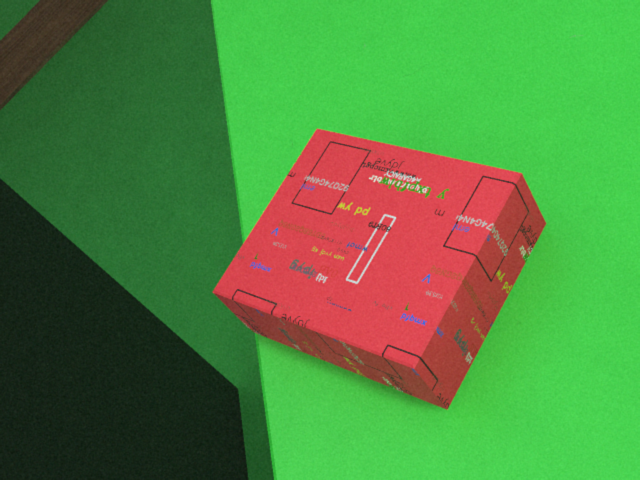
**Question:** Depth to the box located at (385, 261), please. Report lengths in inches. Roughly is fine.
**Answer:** 14 inches

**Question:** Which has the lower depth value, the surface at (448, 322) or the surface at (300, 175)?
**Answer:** the surface at (448, 322)

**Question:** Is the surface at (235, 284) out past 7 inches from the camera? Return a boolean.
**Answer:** true

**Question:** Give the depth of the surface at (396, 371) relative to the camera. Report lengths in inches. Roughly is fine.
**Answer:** 13 inches

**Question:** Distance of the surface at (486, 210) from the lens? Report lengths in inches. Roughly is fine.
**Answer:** 14 inches

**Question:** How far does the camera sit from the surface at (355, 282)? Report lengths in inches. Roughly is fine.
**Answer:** 14 inches

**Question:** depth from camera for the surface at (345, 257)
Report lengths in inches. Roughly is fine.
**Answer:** 14 inches

